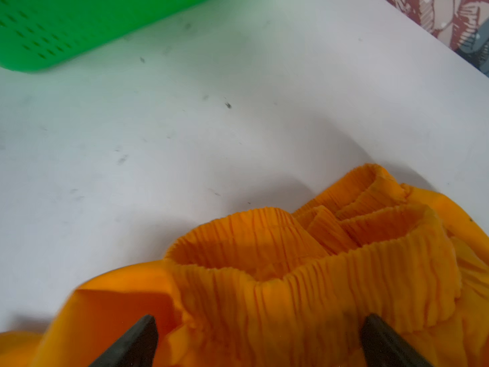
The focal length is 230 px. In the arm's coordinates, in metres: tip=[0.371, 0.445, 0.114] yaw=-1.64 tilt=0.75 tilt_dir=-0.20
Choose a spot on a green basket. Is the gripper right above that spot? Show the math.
Green basket: pixel (27, 35)
Spot straight below the gripper: (258, 325)
Error right in the picture ≈ -0.172 m
Error up in the picture ≈ 0.182 m
Picture right, in the arm's axes = (cos(yaw), sin(yaw)) = (cos(-1.64), sin(-1.64)) = (-0.069, -0.998)
Picture up, in the arm's axes = (-sin(yaw), cos(yaw)) = (0.998, -0.069)
Move = error right × picture right + error up × picture up = -0.172 × (-0.069, -0.998) + 0.182 × (0.998, -0.069) = (0.194, 0.159) m
Target = tip + move = (0.371, 0.445) + (0.194, 0.159) = (0.565, 0.604) m
Distance to move = √(0.194² + 0.159²) = 0.251 m
Lined up (within 0.02 m)? 0.251 ≥ 0.02, so no
